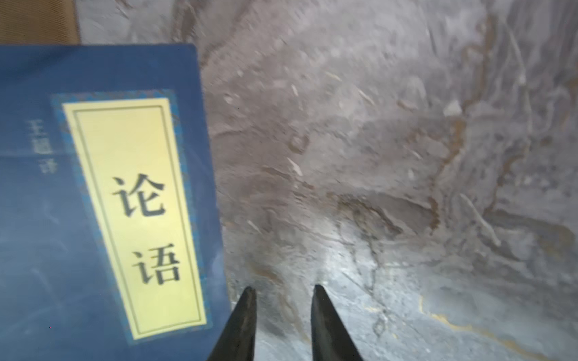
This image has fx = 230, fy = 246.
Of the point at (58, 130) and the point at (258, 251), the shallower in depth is the point at (58, 130).
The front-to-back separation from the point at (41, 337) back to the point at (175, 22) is 9.4 centimeters.
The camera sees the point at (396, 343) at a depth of 12.7 centimeters.
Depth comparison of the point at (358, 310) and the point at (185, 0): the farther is the point at (185, 0).
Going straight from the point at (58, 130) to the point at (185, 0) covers 15.6 centimeters.
